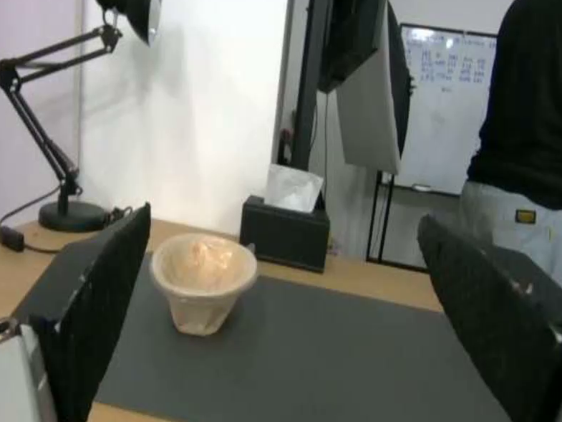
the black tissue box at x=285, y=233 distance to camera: 30.5 inches
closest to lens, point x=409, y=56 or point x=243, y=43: Point x=243, y=43
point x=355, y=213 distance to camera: 118.8 inches
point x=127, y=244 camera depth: 4.1 inches
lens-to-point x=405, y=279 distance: 33.7 inches
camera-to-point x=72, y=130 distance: 35.4 inches
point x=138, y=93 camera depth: 35.7 inches
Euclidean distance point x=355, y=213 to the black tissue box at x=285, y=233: 91.6 inches
